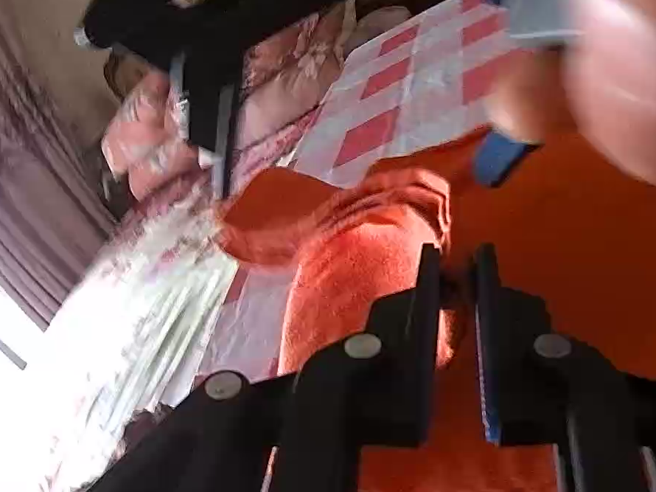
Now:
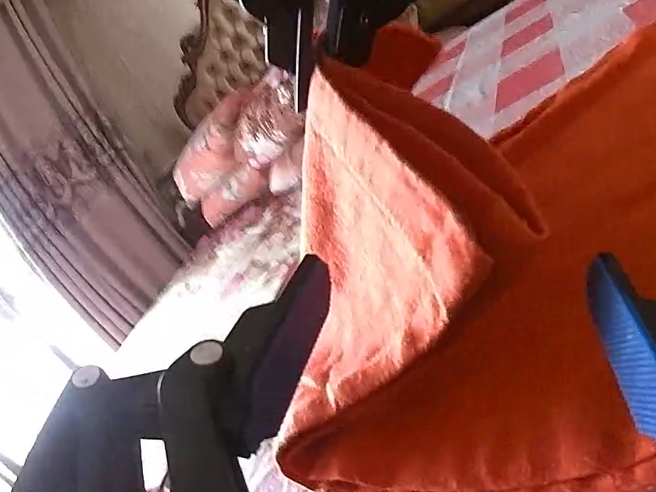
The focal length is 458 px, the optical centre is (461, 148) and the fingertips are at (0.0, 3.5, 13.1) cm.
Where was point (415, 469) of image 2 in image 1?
[438, 477]
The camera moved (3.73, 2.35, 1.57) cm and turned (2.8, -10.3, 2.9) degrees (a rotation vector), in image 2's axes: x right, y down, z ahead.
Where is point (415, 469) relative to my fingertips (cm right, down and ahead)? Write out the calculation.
Same point in image 1: (438, 477)
Lens distortion: too large to triangulate
Depth ≈ 11.1 cm
Right of the camera ≈ -1.4 cm
Down from the camera ≈ 9.5 cm
Offset = (right, down, depth) - fingertips = (-1.4, 9.5, 11.1) - (0.0, 3.5, 13.1) = (-1.4, 6.0, -2.0) cm
Would closing now pinch that exact spot? no
